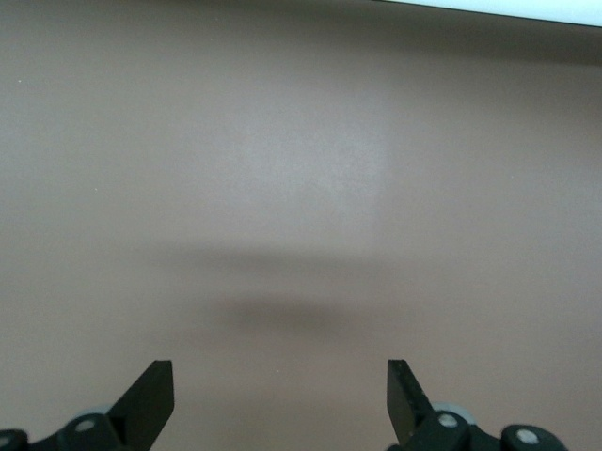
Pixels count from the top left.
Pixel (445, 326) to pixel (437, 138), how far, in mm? 263 millimeters.
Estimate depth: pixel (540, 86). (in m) 0.491 meters.
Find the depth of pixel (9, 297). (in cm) 49.9 centimeters.
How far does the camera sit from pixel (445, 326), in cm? 51.6 centimeters.
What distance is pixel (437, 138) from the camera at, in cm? 49.4 centimeters.
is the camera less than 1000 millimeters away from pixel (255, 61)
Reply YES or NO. YES.
